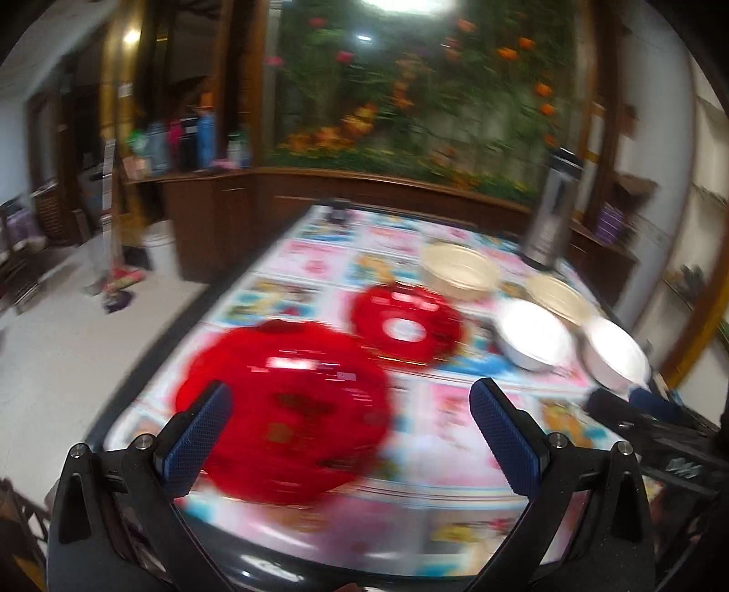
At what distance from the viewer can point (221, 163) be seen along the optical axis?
4.528 ft

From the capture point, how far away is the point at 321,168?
1370mm

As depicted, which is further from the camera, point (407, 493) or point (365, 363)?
point (365, 363)

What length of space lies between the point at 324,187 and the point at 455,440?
138.7 cm

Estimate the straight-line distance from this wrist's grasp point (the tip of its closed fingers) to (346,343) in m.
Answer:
0.17

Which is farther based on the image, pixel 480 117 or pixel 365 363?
pixel 480 117

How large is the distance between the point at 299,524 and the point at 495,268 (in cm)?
48.8

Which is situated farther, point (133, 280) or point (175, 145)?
point (133, 280)

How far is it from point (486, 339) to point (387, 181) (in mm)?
1132

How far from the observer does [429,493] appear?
20.0cm

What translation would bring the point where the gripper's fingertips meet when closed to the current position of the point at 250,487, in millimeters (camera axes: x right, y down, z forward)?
(-72, 101, 29)

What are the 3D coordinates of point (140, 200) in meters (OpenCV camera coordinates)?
(-1.548, -0.721, 1.547)

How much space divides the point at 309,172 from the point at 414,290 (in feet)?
3.88

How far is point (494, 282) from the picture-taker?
43.7 cm

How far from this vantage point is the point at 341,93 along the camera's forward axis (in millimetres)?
1162

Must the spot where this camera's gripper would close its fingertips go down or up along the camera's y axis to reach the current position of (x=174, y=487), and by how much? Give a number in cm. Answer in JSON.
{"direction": "down", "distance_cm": 1.9}

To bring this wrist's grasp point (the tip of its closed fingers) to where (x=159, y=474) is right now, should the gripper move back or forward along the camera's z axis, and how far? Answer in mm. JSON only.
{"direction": "back", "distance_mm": 77}

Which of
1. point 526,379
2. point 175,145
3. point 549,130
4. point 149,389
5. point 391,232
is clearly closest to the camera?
point 149,389

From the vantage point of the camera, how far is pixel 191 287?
1.67 metres

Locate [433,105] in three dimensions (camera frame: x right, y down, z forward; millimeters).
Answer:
(415, -970, 1128)

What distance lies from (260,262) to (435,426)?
0.41m

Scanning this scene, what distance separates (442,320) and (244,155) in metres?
1.49

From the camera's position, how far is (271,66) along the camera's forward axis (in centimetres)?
109.9

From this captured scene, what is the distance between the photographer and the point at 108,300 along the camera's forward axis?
1406mm

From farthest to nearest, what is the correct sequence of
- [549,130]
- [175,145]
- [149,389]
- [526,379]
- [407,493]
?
[175,145], [549,130], [526,379], [149,389], [407,493]

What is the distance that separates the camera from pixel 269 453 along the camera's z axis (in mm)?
212

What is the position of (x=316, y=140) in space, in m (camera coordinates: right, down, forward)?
(-0.178, -0.837, 1.310)
